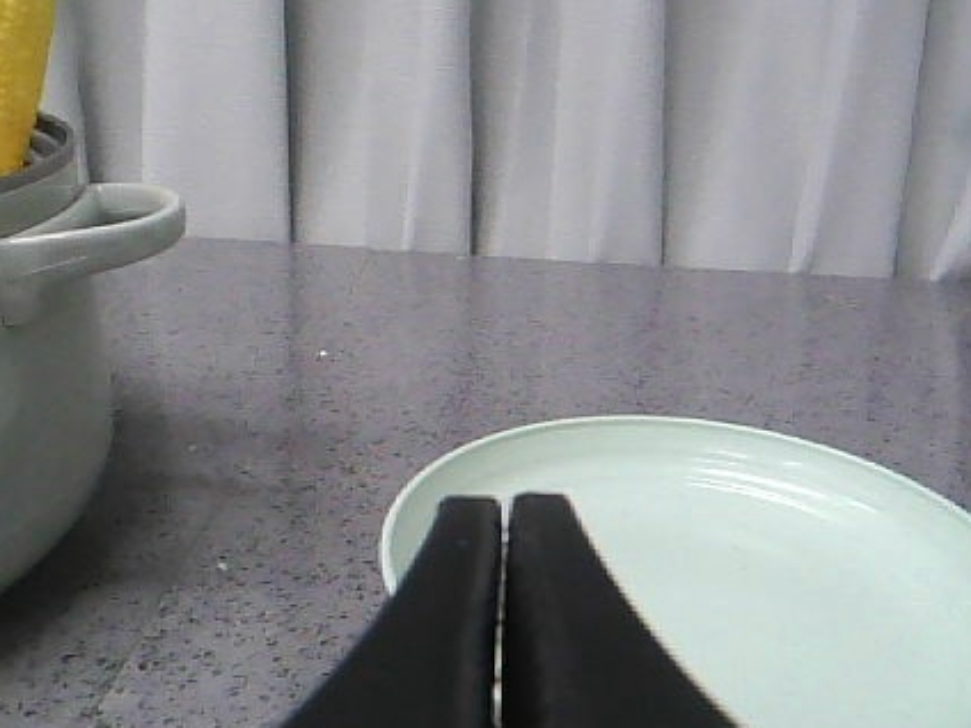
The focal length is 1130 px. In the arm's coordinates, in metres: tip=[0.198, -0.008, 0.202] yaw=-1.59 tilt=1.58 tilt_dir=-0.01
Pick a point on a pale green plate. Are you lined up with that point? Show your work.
Pale green plate: at (866, 628)
Going straight down, the gripper lands: below the picture
Offset right in the picture ≈ 0.113 m
Offset up in the picture ≈ 0.190 m
Picture right, in the arm's axes = (cos(yaw), sin(yaw)) = (cos(-1.59), sin(-1.59)) = (-0.019, -1.000)
Picture up, in the arm's axes = (-sin(yaw), cos(yaw)) = (1.000, -0.019)
Move = offset right · picture right + offset up · picture up = 0.113 · (-0.019, -1.000) + 0.190 · (1.000, -0.019) = (0.188, -0.117) m
New position = tip + move = (0.198, -0.008) + (0.188, -0.117) = (0.386, -0.125) m
Distance to move = √(0.188² + (-0.117)²) = 0.221 m
Lined up (within 0.02 m)? 0.221 ≥ 0.02, so no
